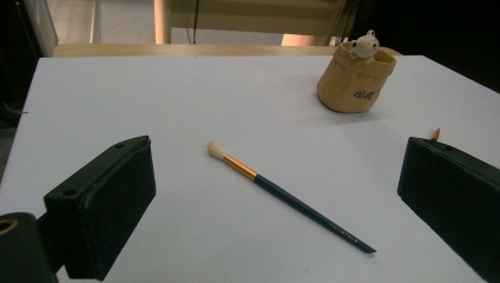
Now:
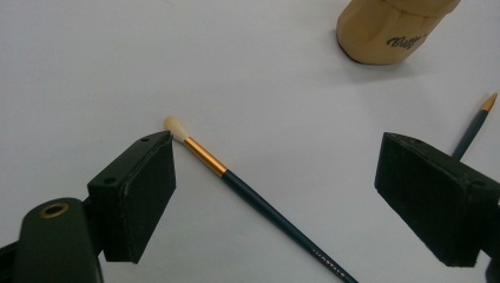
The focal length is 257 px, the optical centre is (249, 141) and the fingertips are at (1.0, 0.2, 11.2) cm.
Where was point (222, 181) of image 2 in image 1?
[254, 183]
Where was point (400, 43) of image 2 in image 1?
[362, 95]
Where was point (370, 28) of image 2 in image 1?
[340, 87]
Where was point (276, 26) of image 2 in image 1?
[273, 91]
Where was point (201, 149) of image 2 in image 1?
[237, 162]
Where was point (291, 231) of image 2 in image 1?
[312, 213]
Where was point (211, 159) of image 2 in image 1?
[245, 168]
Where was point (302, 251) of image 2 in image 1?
[322, 228]
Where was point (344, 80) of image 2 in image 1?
[330, 123]
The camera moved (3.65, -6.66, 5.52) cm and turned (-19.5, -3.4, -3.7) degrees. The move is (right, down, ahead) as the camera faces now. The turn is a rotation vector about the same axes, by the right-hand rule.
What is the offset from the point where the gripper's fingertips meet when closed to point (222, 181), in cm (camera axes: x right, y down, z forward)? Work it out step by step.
Same point in image 1: (254, 183)
Lens distortion: small
With the camera's turn undone = (254, 183) rotated by (19.5, 3.4, 3.7) degrees = (270, 95)
Disparity in y = 95 - 181 = -86 px
Pixels from centre = 95 - 141 = -46 px
Depth = (focal length × move down - pixels from centre × move ahead) / disparity = (257 × (-6.66) - (-46) × 5.52) / (-86) = (-1711.62 - (-253.92)) / (-86) = -1457.7 / (-86) = 16.9 cm
Right of the camera = (x - centre x) × depth / focal length = (222 - 249) × 16.9 / 257 = -1.8 cm
Down from the camera = (y - centre y) × depth / focal length = (181 - 141) × 16.9 / 257 = 2.6 cm
Offset = (right, down, depth) - fingertips = (-1.8, 2.6, 16.9) - (1.0, 0.2, 11.2) = (-2.8, 2.4, 5.7) cm
If I closed now, would that point be between the fingertips? no
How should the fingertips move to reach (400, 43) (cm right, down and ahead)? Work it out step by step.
Same point in image 1: (362, 95)
Lens distortion: small
With the camera's turn undone = (362, 95) rotated by (19.5, 3.4, 3.7) degrees = (403, 1)
Disparity in y = 1 - 43 = -42 px
Pixels from centre = 1 - 141 = -140 px
Depth = (focal length × move down - pixels from centre × move ahead) / disparity = (257 × (-6.66) - (-140) × 5.52) / (-42) = (-1711.62 - (-772.8)) / (-42) = -938.82 / (-42) = 22.4 cm
Right of the camera ≈ 13.3 cm
Down from the camera ≈ -8.7 cm
Offset = (right, down, depth) - fingertips = (13.3, -8.7, 22.4) - (1.0, 0.2, 11.2) = (12.3, -8.9, 11.2) cm
If I closed now, would that point be between the fingertips? no
